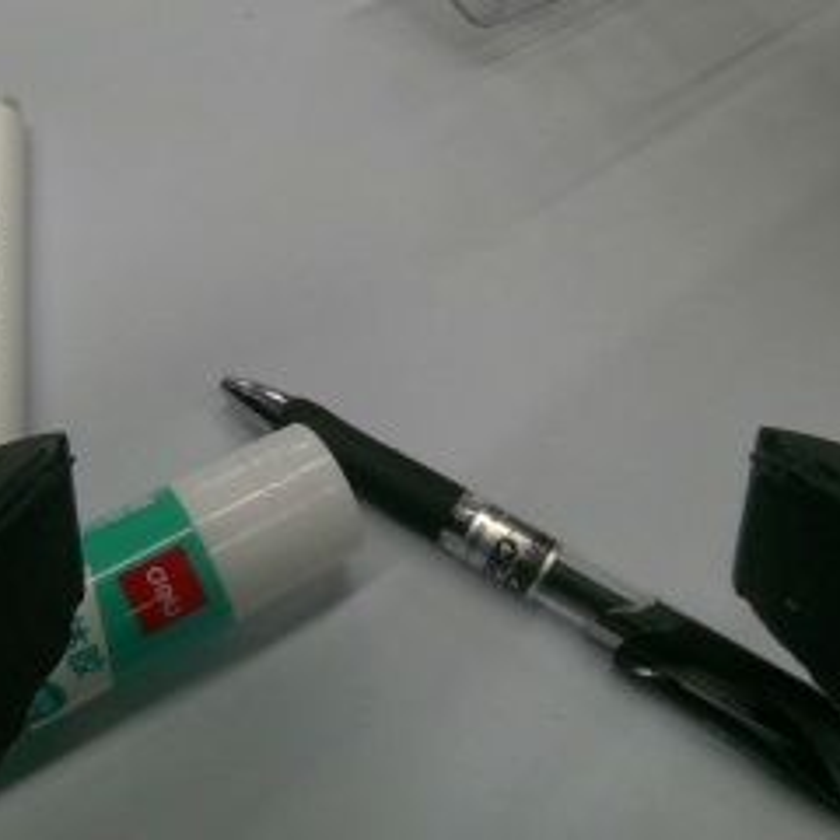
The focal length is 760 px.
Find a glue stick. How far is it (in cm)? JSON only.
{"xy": [208, 551], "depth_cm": 11.7}
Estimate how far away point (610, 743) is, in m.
0.126
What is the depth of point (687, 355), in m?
0.174
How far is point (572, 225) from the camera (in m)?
0.199
